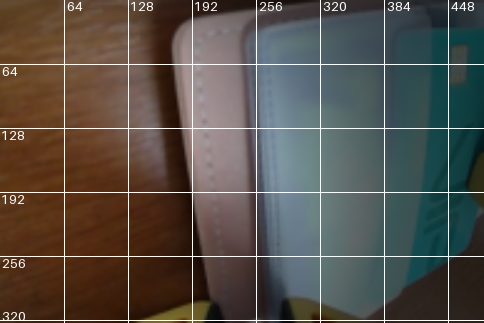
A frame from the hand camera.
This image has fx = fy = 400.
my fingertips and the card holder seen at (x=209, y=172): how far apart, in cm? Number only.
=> 4.2
